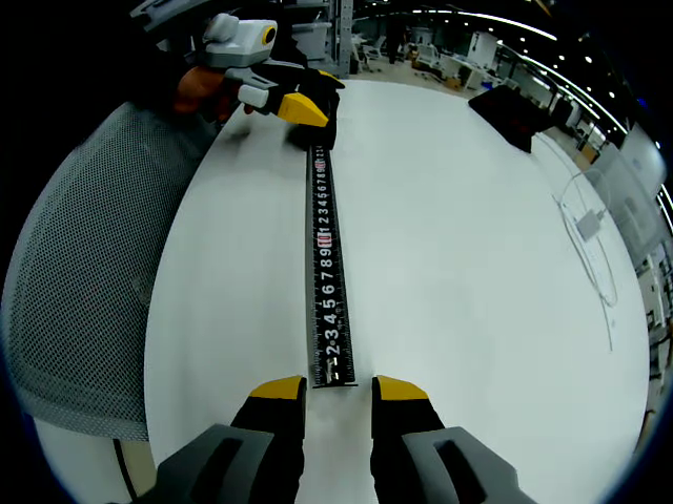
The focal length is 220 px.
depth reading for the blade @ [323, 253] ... 15.9 cm
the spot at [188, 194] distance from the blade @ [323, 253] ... 18.8 cm
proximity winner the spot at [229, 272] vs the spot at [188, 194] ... the spot at [229, 272]
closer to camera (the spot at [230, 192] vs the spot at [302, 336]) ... the spot at [302, 336]
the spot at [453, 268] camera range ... 17.1 cm
